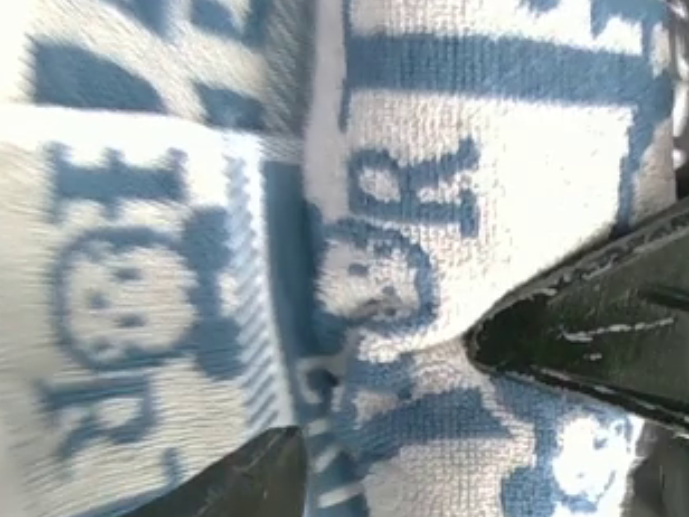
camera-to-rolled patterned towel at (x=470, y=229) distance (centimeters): 15
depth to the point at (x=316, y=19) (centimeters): 19
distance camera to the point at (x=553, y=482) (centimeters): 16
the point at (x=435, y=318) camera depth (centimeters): 16
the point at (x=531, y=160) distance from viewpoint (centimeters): 15
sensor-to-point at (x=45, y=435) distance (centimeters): 16
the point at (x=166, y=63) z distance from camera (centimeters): 17
